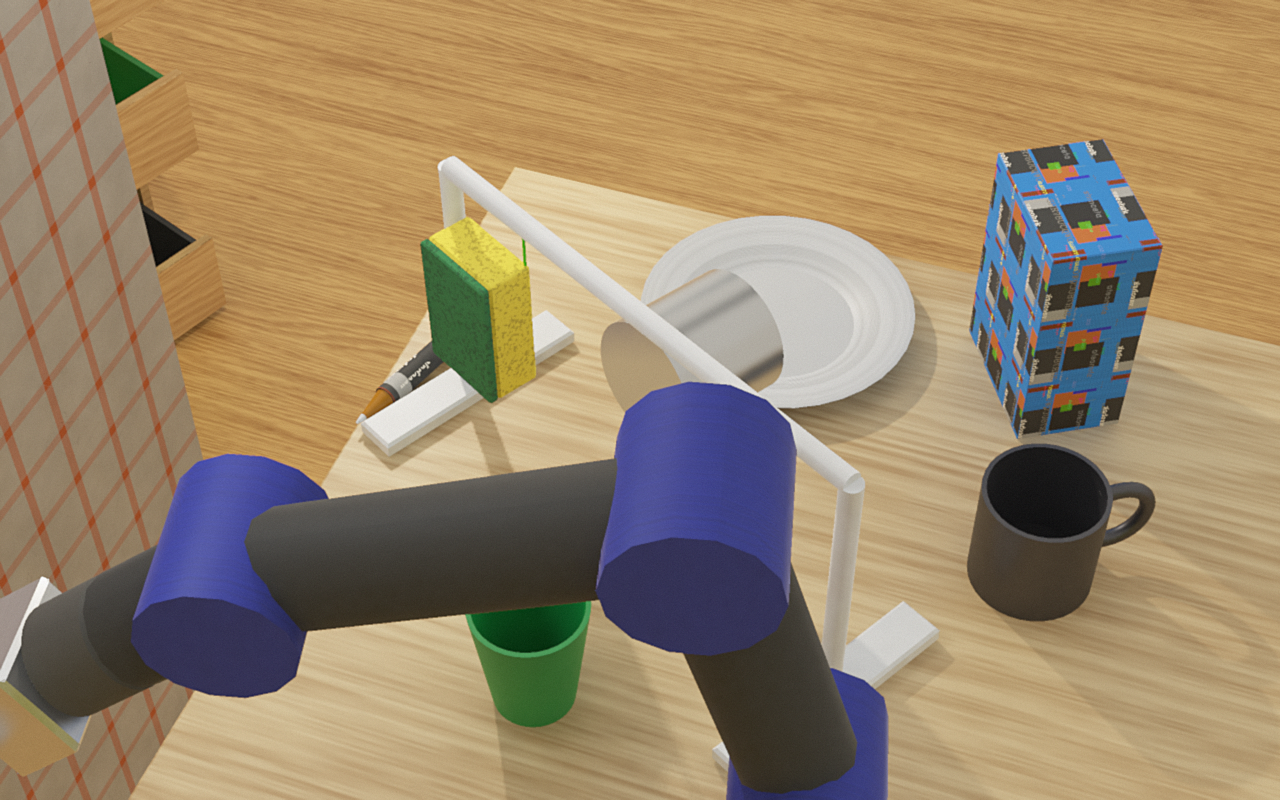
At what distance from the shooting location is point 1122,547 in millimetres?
1264

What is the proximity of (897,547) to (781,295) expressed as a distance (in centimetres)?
23.3

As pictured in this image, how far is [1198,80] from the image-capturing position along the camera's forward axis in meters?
2.92

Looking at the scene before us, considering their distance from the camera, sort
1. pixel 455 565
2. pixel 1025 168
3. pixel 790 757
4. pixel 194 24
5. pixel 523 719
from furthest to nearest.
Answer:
pixel 194 24 > pixel 1025 168 > pixel 523 719 > pixel 790 757 > pixel 455 565

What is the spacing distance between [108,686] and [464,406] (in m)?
0.43

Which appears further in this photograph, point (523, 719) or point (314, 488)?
point (523, 719)

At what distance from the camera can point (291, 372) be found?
8.276ft

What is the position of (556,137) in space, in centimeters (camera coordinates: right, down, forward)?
(-11.8, -37.2, 283.5)

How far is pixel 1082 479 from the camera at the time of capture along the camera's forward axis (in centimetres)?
122.2

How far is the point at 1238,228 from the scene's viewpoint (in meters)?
2.70

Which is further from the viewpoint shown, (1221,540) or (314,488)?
(1221,540)

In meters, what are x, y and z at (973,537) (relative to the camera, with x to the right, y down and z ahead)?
(0.204, 0.084, 1.227)

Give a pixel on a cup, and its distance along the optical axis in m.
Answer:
(535, 675), 1.122 m

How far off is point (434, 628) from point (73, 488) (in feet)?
2.06

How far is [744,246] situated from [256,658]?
618mm

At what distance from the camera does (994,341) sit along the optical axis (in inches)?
52.83

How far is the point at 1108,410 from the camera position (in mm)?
1323

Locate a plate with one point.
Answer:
[809, 298]

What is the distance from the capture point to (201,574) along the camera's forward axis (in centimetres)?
90.3
